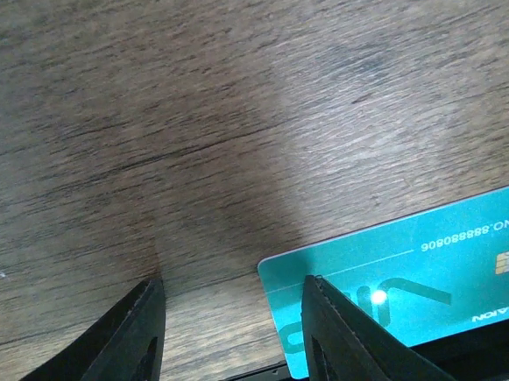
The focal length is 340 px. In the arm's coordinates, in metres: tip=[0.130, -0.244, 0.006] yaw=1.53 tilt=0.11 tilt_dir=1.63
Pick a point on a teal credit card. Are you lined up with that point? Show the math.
Teal credit card: pixel (426, 271)
Going straight down, the gripper lands at: (233, 290)
Error right in the picture ≈ 0.059 m
Error up in the picture ≈ 0.001 m
Picture right, in the arm's axes = (cos(yaw), sin(yaw)) = (cos(1.53), sin(1.53)) = (0.041, 0.999)
Picture up, in the arm's axes = (-sin(yaw), cos(yaw)) = (-0.999, 0.041)
Move = error right × picture right + error up × picture up = 0.059 × (0.041, 0.999) + 0.001 × (-0.999, 0.041) = (0.001, 0.059) m
Target = tip + move = (0.130, -0.244) + (0.001, 0.059) = (0.131, -0.185) m
Distance to move = √(0.001² + 0.059²) = 0.059 m
Lined up (within 0.02 m)? 0.059 ≥ 0.02, so no
